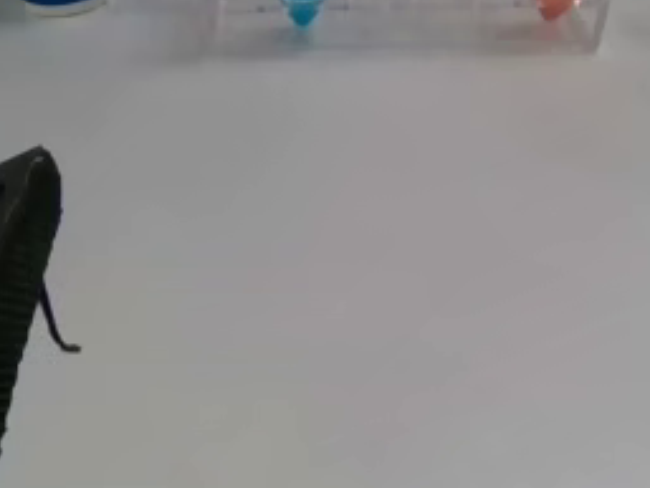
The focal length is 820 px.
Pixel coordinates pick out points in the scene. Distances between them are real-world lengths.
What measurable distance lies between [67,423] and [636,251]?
0.243 meters

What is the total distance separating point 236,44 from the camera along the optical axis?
0.480 metres

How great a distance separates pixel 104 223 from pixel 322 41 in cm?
18.6

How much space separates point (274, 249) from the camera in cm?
35.6

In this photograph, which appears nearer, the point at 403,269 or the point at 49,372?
the point at 49,372

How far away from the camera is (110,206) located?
377 millimetres

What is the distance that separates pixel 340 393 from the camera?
0.303 m

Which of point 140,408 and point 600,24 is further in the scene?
point 600,24

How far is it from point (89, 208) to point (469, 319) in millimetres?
178

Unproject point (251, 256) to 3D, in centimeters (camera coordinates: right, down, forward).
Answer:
(-3.2, 0.5, 35.3)

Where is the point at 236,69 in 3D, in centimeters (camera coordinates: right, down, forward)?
(-5.1, -10.0, 46.3)

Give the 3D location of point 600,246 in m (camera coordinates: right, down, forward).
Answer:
(0.119, 0.001, 0.359)

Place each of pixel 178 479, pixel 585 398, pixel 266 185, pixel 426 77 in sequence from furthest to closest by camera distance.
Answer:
pixel 426 77 > pixel 266 185 > pixel 585 398 > pixel 178 479

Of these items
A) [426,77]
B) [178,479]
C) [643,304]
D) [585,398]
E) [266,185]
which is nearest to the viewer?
[178,479]

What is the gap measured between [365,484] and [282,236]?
124mm

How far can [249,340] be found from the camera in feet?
1.050

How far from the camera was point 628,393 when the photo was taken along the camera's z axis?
0.303 meters

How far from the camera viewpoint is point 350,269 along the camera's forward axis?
347 mm

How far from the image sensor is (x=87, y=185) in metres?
0.386

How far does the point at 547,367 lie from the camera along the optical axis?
0.311m

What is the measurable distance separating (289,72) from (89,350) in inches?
8.38

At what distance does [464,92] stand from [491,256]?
12.7cm

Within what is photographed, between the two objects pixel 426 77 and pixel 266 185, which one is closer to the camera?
pixel 266 185
